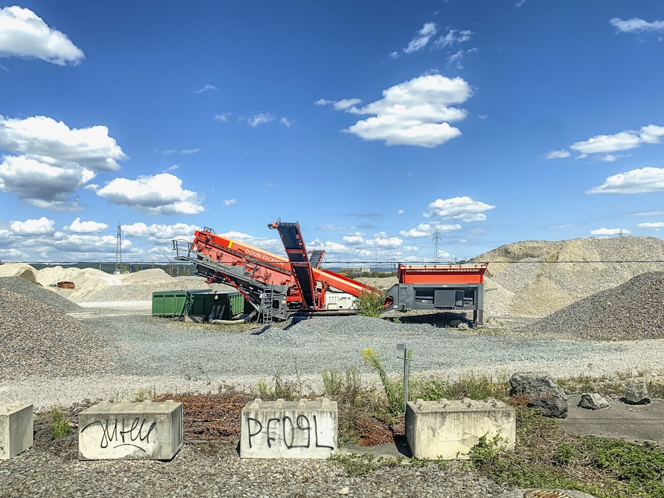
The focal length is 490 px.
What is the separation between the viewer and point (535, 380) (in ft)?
24.6

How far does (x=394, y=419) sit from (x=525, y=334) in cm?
1290

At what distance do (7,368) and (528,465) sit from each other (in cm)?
1076

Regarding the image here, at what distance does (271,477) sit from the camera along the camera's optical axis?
17.1 feet

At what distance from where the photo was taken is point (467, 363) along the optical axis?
39.1 feet

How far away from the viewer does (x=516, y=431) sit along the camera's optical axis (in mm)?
6328

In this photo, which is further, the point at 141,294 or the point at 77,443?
the point at 141,294

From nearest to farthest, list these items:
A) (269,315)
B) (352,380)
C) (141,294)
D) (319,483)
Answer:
(319,483) < (352,380) < (269,315) < (141,294)

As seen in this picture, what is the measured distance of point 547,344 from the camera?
15031mm

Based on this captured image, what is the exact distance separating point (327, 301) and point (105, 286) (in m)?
29.7

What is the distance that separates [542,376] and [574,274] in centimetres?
3292

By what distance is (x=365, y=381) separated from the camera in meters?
9.89

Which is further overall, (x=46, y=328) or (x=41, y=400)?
(x=46, y=328)

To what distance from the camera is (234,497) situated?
188 inches

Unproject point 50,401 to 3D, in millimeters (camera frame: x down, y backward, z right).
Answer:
(2682, -8680, -4949)

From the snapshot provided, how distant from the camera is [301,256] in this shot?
19344 mm

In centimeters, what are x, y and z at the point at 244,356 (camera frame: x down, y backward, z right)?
(281, -1282, -229)

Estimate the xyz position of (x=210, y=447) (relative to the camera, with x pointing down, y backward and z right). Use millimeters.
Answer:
(2437, -6062, -1490)

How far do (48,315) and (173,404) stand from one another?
1062 centimetres

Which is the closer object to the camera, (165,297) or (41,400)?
(41,400)

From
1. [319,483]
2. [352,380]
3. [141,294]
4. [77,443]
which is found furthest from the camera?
[141,294]

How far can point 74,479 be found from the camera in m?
5.25

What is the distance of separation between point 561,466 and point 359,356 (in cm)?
767
